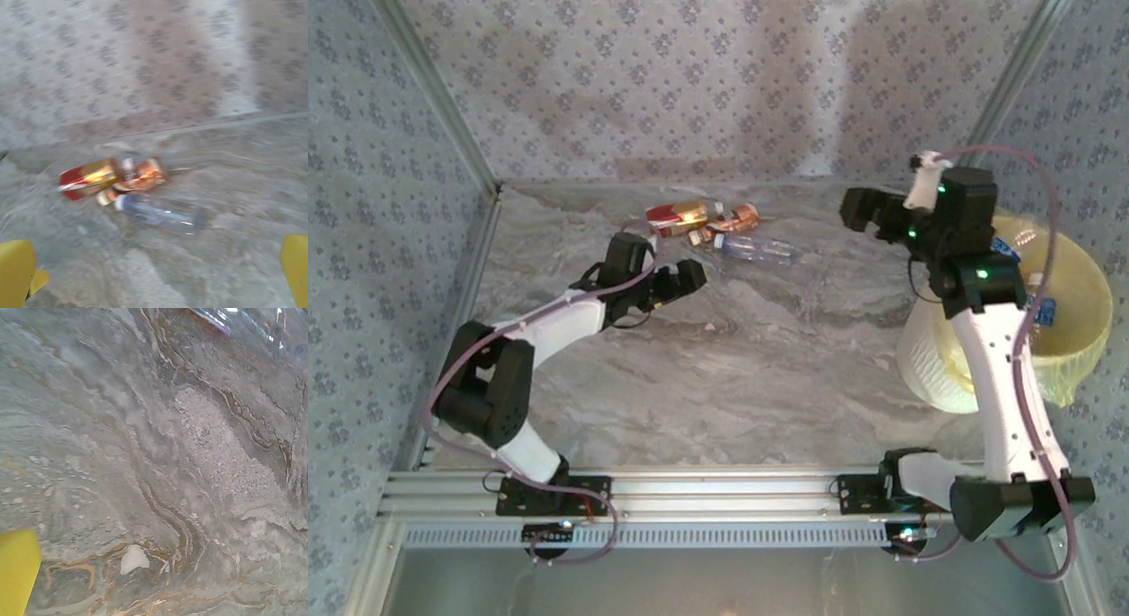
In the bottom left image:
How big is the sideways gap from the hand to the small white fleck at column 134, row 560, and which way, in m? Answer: Left by 0.034 m
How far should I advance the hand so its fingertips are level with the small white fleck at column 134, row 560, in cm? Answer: 7.3 cm
